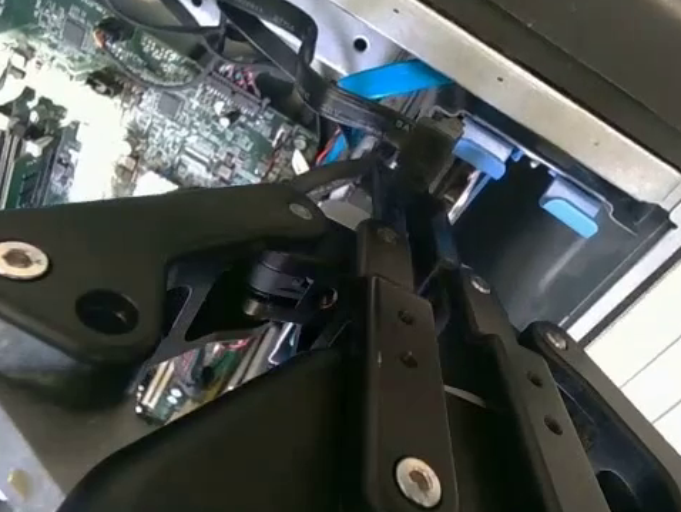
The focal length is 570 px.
Find how much deeper point (402, 274) is than point (4, 325) in this image. -> Point (402, 274) is 45 mm farther back.
Let me know the depth of point (6, 358). -> 69 mm from the camera.
For this image, determine the depth of point (316, 287). -> Around 113 mm.
